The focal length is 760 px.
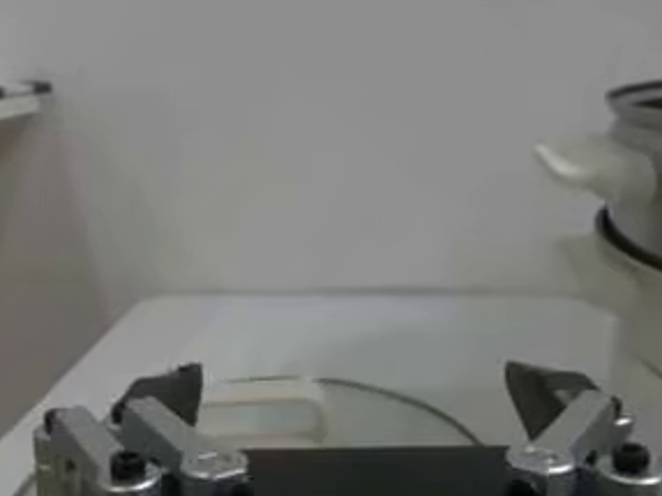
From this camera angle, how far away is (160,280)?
784 millimetres

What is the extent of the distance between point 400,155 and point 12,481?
43.1 cm

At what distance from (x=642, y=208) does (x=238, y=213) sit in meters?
0.469

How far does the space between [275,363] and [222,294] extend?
0.574ft

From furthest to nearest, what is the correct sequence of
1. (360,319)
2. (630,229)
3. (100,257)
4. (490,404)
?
(100,257) > (360,319) > (490,404) > (630,229)

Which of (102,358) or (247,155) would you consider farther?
(247,155)

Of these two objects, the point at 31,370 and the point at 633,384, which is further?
the point at 31,370

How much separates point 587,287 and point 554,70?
1.179 ft

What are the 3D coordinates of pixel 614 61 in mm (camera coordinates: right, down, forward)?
(258, -170, 683)

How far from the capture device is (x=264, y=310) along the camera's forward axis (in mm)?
730

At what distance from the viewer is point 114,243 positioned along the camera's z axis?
0.778 m

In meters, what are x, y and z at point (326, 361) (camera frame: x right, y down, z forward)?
(-0.004, 0.091, 0.622)

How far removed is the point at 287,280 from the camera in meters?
0.770

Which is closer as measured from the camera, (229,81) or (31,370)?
(229,81)

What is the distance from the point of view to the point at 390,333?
667 millimetres

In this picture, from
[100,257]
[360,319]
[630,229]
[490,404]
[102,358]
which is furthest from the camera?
[100,257]

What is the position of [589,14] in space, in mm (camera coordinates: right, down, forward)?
(233, -210, 674)

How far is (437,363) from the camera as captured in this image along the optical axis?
24.02 inches

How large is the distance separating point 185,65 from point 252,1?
0.295ft

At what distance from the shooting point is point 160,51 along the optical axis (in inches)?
28.39

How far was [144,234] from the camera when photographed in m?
0.772

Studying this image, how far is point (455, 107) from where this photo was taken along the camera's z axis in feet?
2.323

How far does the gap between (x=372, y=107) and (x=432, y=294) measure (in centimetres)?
19.1
